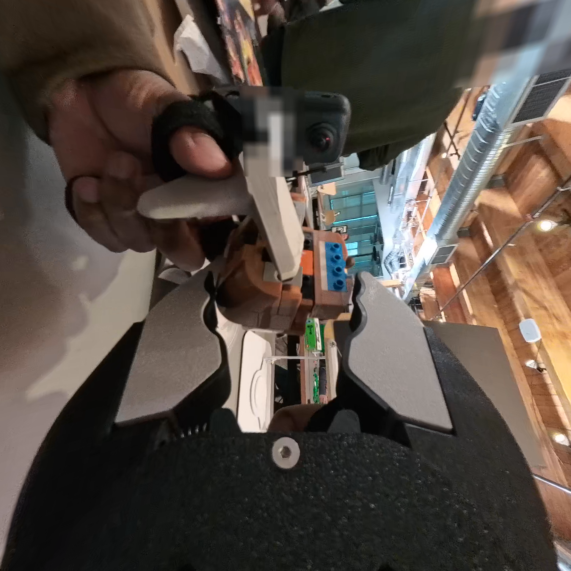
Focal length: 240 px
how far apart the spot at [409, 343] and the spot at [380, 375]
Answer in mm. Just the number.
20

Out of the spot at [495, 494] and the spot at [262, 49], which one is the farther away?
spot at [262, 49]

The spot at [314, 184] vs the spot at [380, 375]: is the first one farther from the camera?
yes

Would the spot at [432, 362] be farther from the viewpoint than the spot at [468, 276]?
no

the depth at the spot at [409, 343]? Answer in mm. Just the number.
82

Give the 3D distance separating the spot at [262, 49] and the spot at [495, 494]. Answer in mm. Just the number.
1065

How far is the spot at [468, 276] from the spot at [432, 362]? Answer in mm. Just the number.
5330

